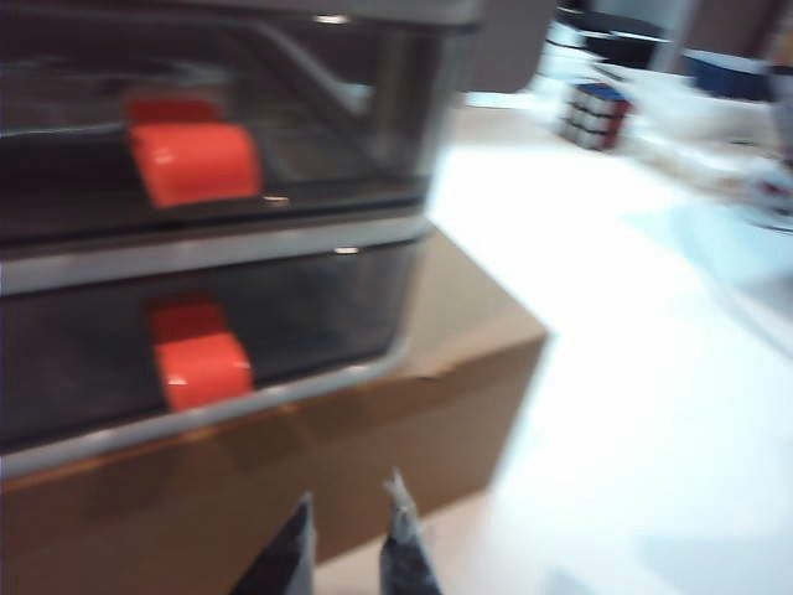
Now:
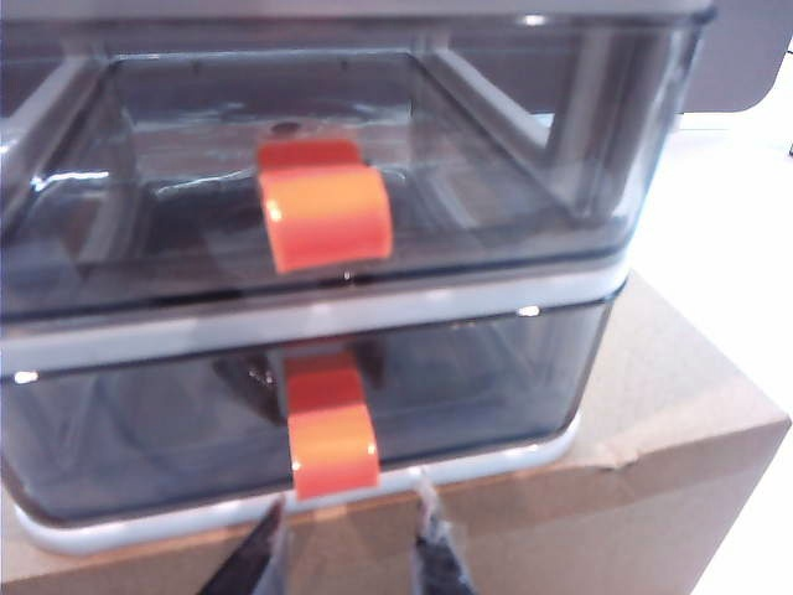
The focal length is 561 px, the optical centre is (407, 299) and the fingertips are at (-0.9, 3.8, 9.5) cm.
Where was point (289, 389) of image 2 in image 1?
[154, 324]
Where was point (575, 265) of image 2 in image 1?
[390, 212]
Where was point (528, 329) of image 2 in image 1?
[358, 265]
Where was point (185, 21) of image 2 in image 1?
out of view
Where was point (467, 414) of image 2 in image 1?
[313, 340]
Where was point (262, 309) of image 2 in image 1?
[134, 246]
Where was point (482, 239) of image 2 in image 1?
[320, 188]
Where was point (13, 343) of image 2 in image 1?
out of view
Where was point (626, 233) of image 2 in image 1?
[424, 187]
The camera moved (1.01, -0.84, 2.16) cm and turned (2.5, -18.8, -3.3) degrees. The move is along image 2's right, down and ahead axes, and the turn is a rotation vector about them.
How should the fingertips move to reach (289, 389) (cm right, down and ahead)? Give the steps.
Same point in image 1: (154, 324)
Lens distortion: small
Corrected for the turn = (154, 324) rotated by (-2.5, 18.8, 3.3) degrees = (351, 337)
Shift in x = 351 − 289 = 62 px
Pixels from centre = 351 − 407 = -56 px
Depth = (focal length × move right − pixels from centre × move ahead) ÷ shift = (561 × 1.01 − (-56) × 2.16) ÷ 62 = (566.61 − (-120.96)) ÷ 62 = 687.57 ÷ 62 = 11.1 cm
Right of the camera = (x − centre x) × depth ÷ focal length = (289 − 407) × 11.1 ÷ 561 = -2.3 cm
Down from the camera = (y − centre y) × depth ÷ focal length = (389 − 299) × 11.1 ÷ 561 = 1.8 cm
Offset = (right, down, depth) − fingertips = (-2.3, 1.8, 11.1) − (-0.9, 3.8, 9.5) = (-1.4, -2.0, 1.6) cm
If I closed now, would that point be between the fingertips? no
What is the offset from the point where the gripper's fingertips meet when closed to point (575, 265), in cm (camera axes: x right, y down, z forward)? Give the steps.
Same point in image 1: (390, 212)
Lens distortion: small
Corrected for the turn = (390, 212) rotated by (-2.5, 18.8, 3.3) degrees = (583, 238)
Shift in y = 238 − 265 = -27 px
Pixels from centre = 238 − 299 = -61 px
Depth = (focal length × move down − pixels from centre × move ahead) ÷ shift = (561 × (-0.84) − (-61) × 2.16) ÷ (-27) = (-471.24 − (-131.76)) ÷ (-27) = -339.48 ÷ (-27) = 12.6 cm
Right of the camera = (x − centre x) × depth ÷ focal length = (575 − 407) × 12.6 ÷ 561 = 3.8 cm
Down from the camera = (y − centre y) × depth ÷ focal length = (265 − 299) × 12.6 ÷ 561 = -0.8 cm
Offset = (right, down, depth) − fingertips = (3.8, -0.8, 12.6) − (-0.9, 3.8, 9.5) = (4.7, -4.6, 3.1) cm
If I closed now, would that point be between the fingertips? no
